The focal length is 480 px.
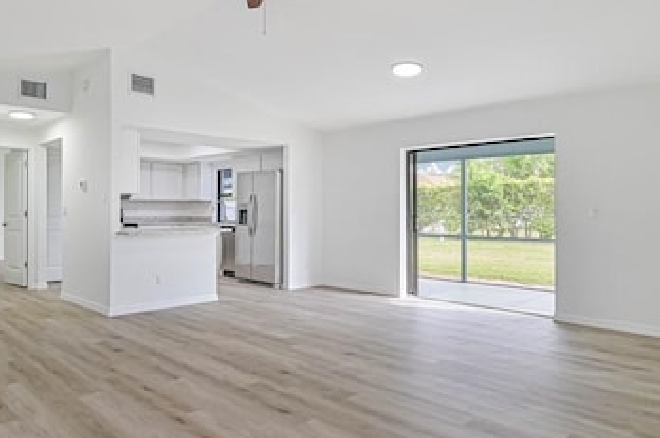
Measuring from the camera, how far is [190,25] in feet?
14.9

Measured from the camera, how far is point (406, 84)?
5.59 meters

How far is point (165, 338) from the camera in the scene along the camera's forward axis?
4206mm

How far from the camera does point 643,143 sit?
5.42 metres

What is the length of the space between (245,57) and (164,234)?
2201 mm

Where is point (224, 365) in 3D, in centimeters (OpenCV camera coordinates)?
(-82, 111, 359)

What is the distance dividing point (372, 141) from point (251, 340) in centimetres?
386

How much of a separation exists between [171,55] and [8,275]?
176 inches

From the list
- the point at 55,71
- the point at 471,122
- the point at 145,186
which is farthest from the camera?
the point at 145,186

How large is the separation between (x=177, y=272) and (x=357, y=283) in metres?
2.83

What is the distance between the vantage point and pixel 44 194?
21.0ft

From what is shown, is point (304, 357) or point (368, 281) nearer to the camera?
point (304, 357)

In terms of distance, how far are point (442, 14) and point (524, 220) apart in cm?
544

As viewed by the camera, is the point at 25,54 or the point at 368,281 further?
the point at 368,281

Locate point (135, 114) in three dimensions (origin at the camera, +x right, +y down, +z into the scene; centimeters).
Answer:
(-220, -118, 511)

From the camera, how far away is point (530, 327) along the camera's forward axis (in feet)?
17.9

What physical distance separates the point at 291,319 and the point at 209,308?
1.10 metres

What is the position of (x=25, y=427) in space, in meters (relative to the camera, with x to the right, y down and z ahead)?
(-1.62, 1.12, 2.28)

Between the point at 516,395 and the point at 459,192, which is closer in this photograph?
the point at 516,395

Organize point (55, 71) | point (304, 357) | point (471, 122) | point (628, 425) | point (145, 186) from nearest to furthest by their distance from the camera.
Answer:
point (628, 425), point (304, 357), point (55, 71), point (471, 122), point (145, 186)

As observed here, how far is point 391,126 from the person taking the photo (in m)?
7.04

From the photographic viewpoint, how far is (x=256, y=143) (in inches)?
266

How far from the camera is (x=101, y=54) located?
4.88 m
